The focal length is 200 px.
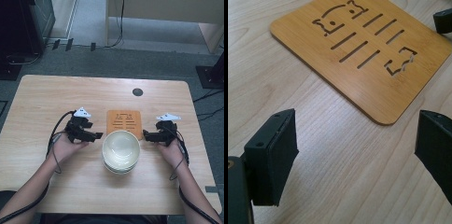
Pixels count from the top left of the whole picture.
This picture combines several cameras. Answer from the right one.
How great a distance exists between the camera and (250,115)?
0.142m

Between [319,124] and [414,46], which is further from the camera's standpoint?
[414,46]

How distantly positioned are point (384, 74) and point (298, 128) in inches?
3.53

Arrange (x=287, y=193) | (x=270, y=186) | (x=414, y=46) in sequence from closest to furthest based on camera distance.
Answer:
(x=270, y=186), (x=287, y=193), (x=414, y=46)

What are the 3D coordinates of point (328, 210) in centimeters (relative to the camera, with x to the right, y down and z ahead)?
(-0.7, 6.0, 12.2)

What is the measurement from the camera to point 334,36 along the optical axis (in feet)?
0.624

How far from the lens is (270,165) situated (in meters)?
0.070

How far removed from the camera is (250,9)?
0.192m

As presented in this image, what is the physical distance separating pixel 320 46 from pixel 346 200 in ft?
0.417

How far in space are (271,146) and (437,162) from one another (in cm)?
6.6

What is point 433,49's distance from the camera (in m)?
0.210

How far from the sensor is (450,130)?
0.079m

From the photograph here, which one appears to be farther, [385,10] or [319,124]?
[385,10]

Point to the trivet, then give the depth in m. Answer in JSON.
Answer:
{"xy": [363, 51], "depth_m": 0.188}

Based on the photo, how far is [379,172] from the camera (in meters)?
0.140

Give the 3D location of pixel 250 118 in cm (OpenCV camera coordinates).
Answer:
(-6.2, 0.4, 14.1)

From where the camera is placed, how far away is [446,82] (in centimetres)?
19.4

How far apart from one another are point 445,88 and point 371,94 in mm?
79
